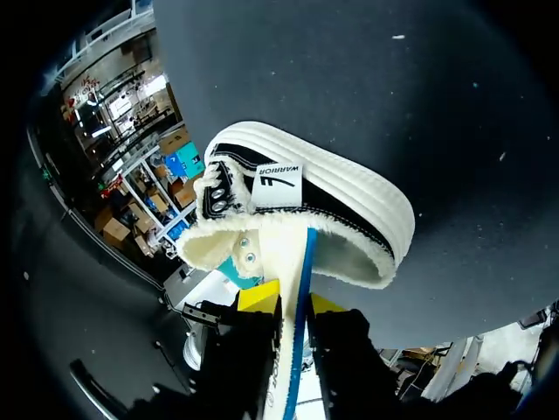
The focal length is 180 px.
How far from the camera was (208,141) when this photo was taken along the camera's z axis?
318 millimetres

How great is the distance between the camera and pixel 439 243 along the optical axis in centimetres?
10.4

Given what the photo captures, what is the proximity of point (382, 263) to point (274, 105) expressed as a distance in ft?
0.491

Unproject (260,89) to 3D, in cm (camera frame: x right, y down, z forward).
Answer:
(-2.8, -12.1, 13.2)

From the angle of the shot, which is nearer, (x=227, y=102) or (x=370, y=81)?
(x=370, y=81)

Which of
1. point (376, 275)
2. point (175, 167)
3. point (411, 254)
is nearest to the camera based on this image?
point (376, 275)

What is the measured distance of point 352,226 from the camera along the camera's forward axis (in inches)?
3.91

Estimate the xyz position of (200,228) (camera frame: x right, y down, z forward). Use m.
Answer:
(-0.062, 0.003, 0.114)

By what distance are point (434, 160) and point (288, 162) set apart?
9.8 centimetres

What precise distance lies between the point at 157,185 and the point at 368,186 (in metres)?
3.005

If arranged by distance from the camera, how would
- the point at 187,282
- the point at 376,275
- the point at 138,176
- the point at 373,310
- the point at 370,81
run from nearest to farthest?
the point at 370,81 < the point at 376,275 < the point at 373,310 < the point at 138,176 < the point at 187,282

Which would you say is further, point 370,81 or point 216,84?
point 216,84

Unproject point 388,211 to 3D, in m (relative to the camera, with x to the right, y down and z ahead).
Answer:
(0.059, -0.008, 0.101)

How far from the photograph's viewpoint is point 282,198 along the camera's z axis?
0.117 meters

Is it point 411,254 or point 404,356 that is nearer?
point 411,254

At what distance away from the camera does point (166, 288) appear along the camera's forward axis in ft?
11.990

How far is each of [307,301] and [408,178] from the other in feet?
0.318

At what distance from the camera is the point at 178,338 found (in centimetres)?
300.6

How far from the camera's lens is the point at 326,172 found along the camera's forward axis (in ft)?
0.388

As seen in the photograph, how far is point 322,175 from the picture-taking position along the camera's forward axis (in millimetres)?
117

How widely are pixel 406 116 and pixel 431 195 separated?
5.1 centimetres

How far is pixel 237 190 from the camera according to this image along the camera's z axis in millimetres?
131

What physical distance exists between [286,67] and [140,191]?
124.93 inches
